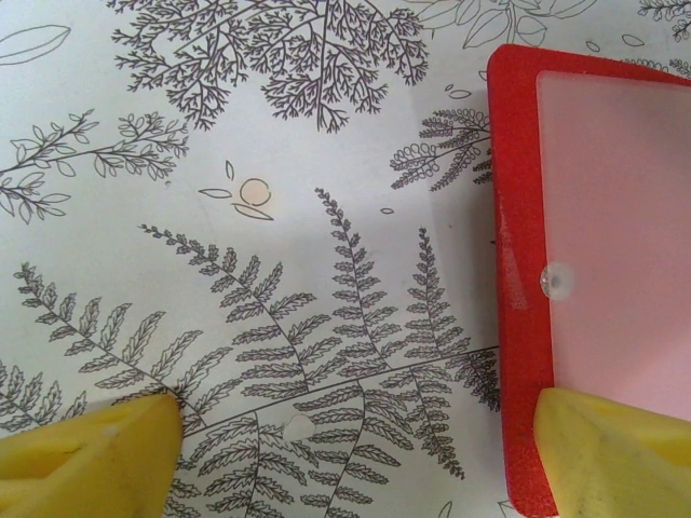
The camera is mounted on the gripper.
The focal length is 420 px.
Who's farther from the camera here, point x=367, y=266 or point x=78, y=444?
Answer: point x=367, y=266
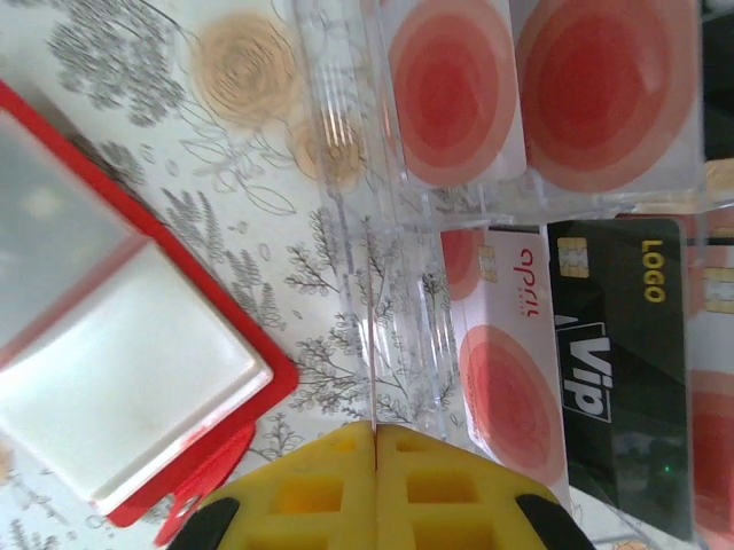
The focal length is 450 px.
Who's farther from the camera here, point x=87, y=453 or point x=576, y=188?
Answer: point x=87, y=453
